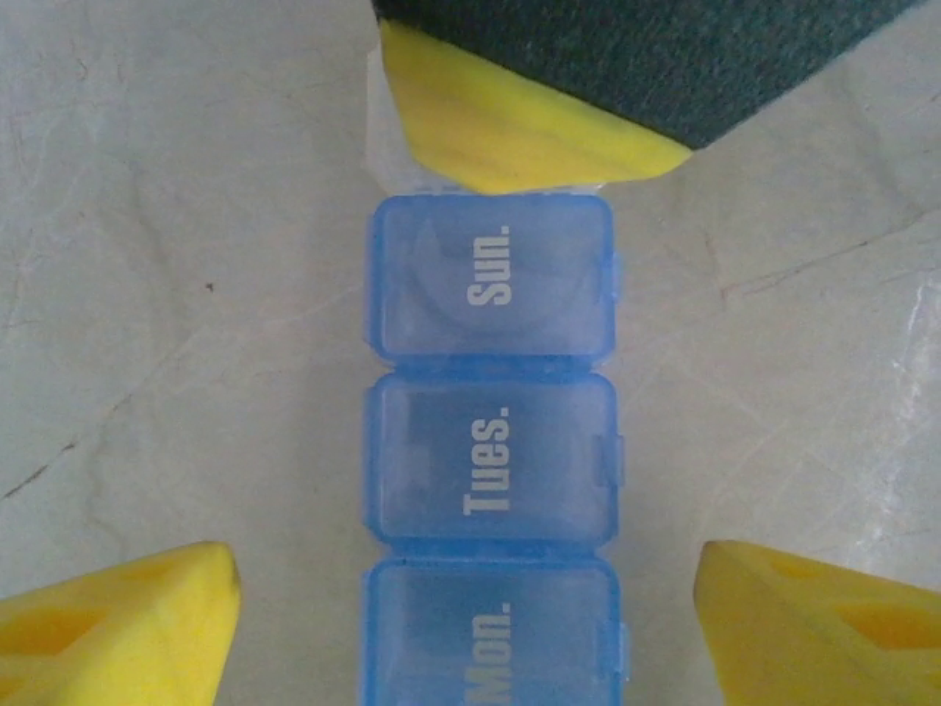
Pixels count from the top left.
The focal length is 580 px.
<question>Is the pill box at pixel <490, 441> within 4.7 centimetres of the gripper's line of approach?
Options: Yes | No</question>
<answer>Yes</answer>
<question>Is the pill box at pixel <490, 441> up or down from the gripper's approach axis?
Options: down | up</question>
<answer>up</answer>
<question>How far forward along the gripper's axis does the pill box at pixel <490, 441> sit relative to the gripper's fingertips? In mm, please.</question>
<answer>6 millimetres.</answer>
